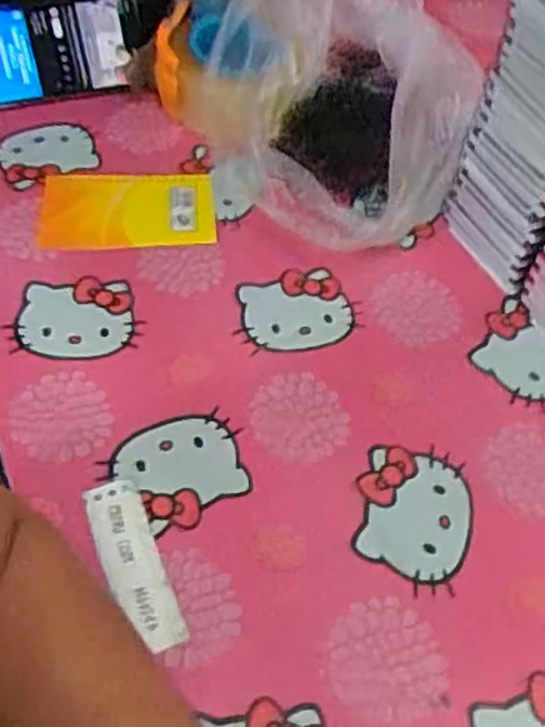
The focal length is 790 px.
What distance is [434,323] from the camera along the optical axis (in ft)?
1.849

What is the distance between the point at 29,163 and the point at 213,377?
262 mm

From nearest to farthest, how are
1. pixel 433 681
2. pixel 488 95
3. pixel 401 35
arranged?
1. pixel 433 681
2. pixel 488 95
3. pixel 401 35

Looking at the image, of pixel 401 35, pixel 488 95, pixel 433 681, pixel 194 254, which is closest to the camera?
pixel 433 681

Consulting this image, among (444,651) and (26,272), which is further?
(26,272)

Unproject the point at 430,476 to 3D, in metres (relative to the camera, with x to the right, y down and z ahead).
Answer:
(0.099, 0.070, 0.485)

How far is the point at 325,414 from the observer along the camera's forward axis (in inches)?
20.26

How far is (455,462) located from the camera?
49.4 centimetres

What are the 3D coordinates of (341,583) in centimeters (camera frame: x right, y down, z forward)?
(3.9, 12.5, 44.1)

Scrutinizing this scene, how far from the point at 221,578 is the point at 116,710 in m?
0.114

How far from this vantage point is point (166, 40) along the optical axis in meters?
0.662

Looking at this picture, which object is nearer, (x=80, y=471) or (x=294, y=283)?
(x=80, y=471)

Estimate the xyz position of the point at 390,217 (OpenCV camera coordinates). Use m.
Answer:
(0.086, -0.106, 0.571)

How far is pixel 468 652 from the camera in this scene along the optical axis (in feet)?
1.375

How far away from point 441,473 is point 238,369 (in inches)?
5.98

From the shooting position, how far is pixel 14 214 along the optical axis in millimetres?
620

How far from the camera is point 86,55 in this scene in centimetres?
69.0

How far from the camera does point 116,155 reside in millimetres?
662

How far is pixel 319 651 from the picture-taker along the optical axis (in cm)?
41.8

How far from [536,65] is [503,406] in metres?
0.215

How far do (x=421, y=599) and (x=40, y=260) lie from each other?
366 mm

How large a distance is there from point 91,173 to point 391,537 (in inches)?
15.35
